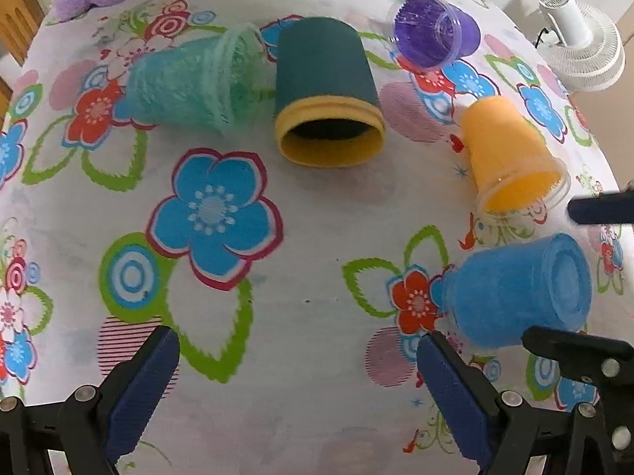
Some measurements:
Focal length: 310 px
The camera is 18.1 cm above the table.
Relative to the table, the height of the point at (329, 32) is 5.1 cm.
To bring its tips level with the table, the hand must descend 4.6 cm.
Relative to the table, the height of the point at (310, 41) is 5.1 cm.
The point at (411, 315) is 0.0 cm above the table.
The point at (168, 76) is 5.5 cm above the table.
